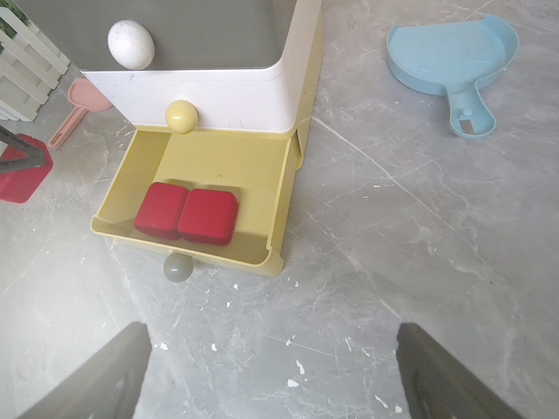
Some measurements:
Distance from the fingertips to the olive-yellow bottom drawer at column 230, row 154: 26.7 cm.
